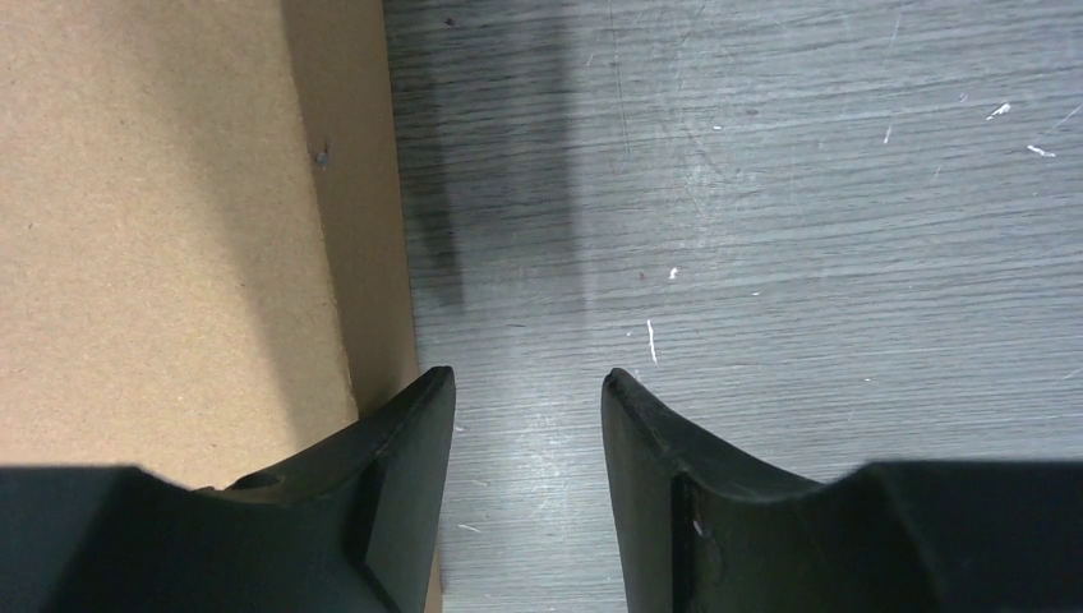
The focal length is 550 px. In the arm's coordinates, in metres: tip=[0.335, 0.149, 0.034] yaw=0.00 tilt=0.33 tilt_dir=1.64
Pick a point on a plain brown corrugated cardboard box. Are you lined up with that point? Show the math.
Plain brown corrugated cardboard box: at (193, 242)
Where the gripper would land: (526, 330)
Offset right in the image ≈ -0.065 m
Offset up in the image ≈ 0.048 m
Image right, in the arm's axes = (cos(yaw), sin(yaw)) = (cos(0.00), sin(0.00)) = (1.000, 0.000)
Image up, in the arm's axes = (-sin(yaw), cos(yaw)) = (0.000, 1.000)
Move = offset right × image right + offset up × image up = -0.065 × (1.000, 0.000) + 0.048 × (0.000, 1.000) = (-0.065, 0.048) m
Goal = tip + move = (0.335, 0.149) + (-0.065, 0.048) = (0.270, 0.197) m
Length of the move = √((-0.065)² + 0.048²) = 0.081 m
Lined up (within 0.02 m)? 0.081 ≥ 0.02, so no
